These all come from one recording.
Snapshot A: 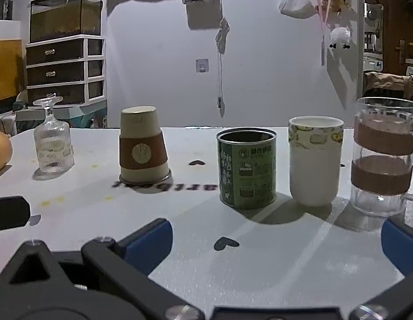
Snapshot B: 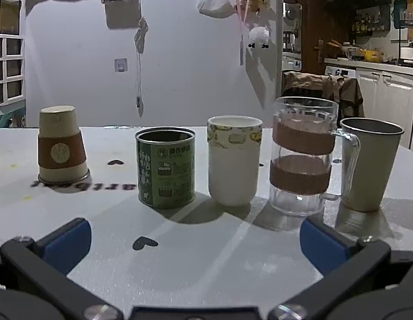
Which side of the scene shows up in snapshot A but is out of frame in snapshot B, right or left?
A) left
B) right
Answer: A
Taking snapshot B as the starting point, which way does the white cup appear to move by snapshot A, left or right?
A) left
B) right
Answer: B
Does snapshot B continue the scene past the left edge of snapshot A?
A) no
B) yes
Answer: A
